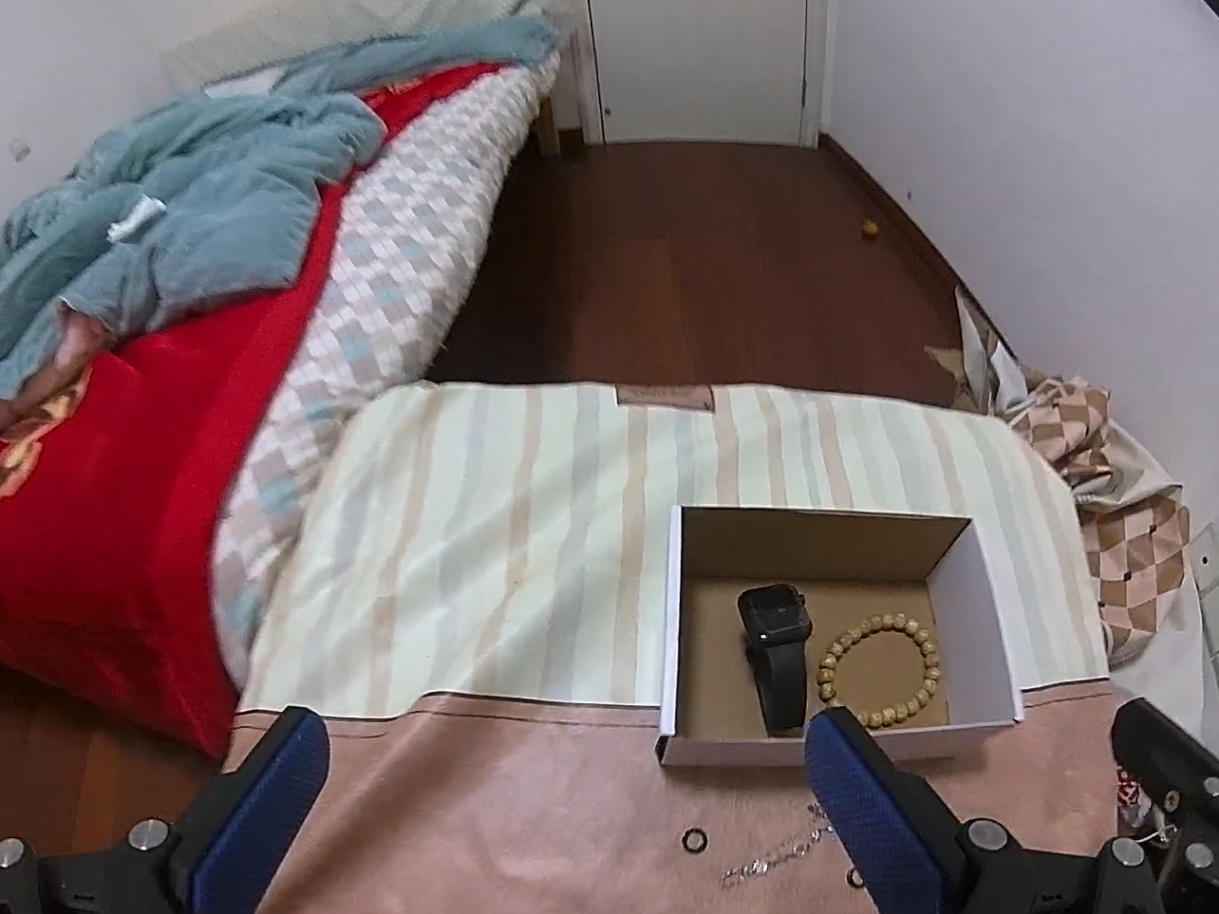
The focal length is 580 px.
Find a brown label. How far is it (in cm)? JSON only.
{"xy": [630, 395], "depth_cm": 43.0}
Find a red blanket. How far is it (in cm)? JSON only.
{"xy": [103, 498], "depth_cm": 37.1}
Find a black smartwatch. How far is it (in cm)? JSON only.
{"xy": [778, 626], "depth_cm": 27.3}
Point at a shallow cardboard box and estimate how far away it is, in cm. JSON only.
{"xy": [856, 567], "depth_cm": 31.6}
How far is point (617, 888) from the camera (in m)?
0.26
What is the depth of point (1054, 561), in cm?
31.1
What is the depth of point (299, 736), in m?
0.09
